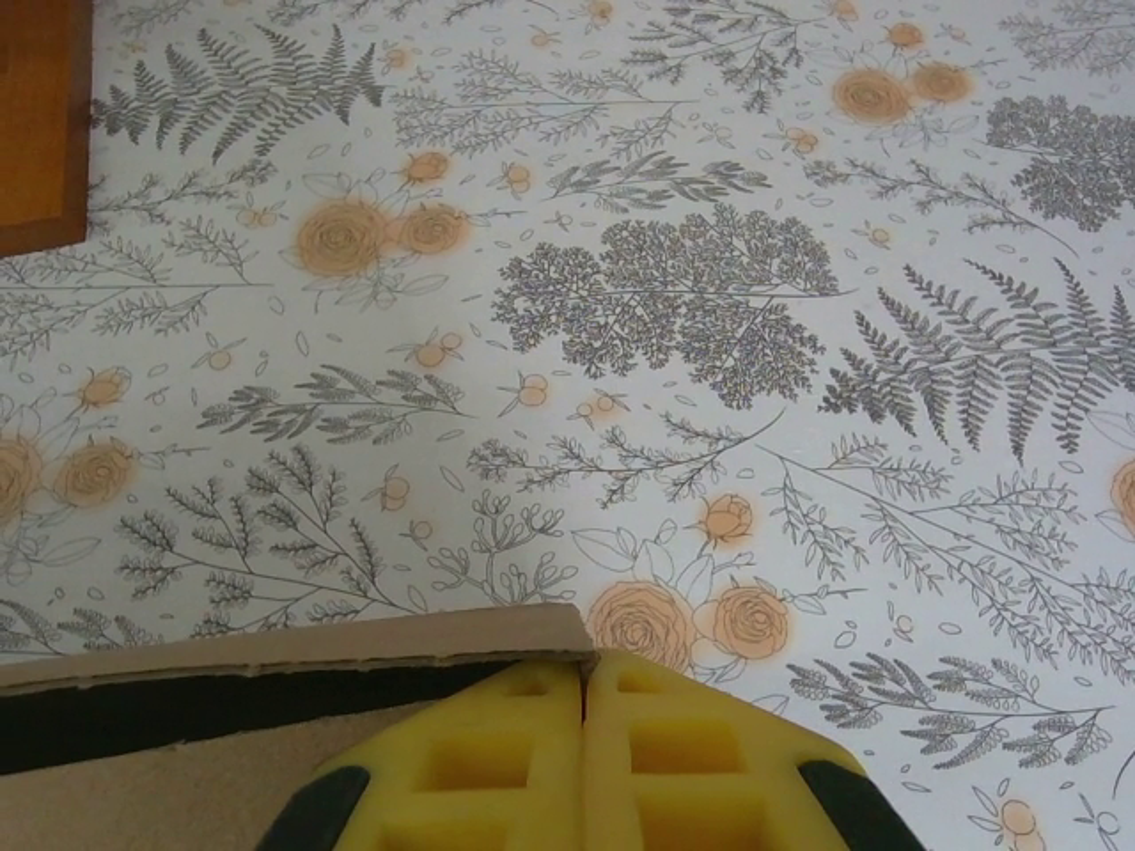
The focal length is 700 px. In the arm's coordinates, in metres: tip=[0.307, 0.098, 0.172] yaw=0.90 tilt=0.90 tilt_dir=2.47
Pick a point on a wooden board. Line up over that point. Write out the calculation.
Wooden board: at (45, 34)
Going straight down, the gripper lands at: (581, 735)
Gap right in the image ≈ -0.266 m
Gap up in the image ≈ 0.327 m
Image right, in the arm's axes = (cos(yaw), sin(yaw)) = (cos(0.90), sin(0.90)) = (0.622, 0.783)
Image up, in the arm's axes = (-sin(yaw), cos(yaw)) = (-0.783, 0.622)
Move = gap right × image right + gap up × image up = -0.266 × (0.622, 0.783) + 0.327 × (-0.783, 0.622) = (-0.421, -0.005) m
New position = tip + move = (0.307, 0.098) + (-0.421, -0.005) = (-0.114, 0.093) m
Length of the move = √((-0.421)² + (-0.005)²) = 0.421 m
Lined up before the move (within 0.02 m)? 0.421 ≥ 0.02, so no
